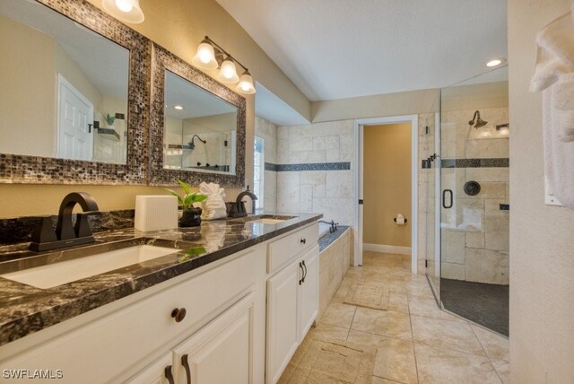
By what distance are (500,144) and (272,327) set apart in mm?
3166

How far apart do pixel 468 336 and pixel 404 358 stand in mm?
658

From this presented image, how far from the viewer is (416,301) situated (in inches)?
97.2

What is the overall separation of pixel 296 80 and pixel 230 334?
2.84 meters

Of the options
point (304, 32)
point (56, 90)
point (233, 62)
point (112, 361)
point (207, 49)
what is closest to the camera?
point (112, 361)

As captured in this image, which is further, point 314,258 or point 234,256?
point 314,258

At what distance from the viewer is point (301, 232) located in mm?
1566

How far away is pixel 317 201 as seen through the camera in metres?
3.71

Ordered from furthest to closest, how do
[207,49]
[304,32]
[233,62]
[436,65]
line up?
[436,65], [304,32], [233,62], [207,49]

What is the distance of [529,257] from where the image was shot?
0.94 metres

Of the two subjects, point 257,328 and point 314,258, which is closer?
point 257,328

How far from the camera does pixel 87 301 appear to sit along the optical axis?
0.44m

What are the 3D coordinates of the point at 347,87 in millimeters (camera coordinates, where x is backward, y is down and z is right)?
(-3195, -1360, 788)

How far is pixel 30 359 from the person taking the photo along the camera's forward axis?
380 mm

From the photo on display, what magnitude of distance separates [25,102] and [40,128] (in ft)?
0.29

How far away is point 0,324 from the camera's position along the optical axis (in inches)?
13.5

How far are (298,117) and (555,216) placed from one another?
295cm

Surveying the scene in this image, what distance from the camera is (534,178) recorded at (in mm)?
923

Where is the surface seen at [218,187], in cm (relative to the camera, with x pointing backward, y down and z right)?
(-161, -3, -45)

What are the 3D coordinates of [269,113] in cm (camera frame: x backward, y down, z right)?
(-324, -104, -23)

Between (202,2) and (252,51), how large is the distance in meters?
0.62

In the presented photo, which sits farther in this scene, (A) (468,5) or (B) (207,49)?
(A) (468,5)

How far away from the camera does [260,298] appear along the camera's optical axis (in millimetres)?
1096
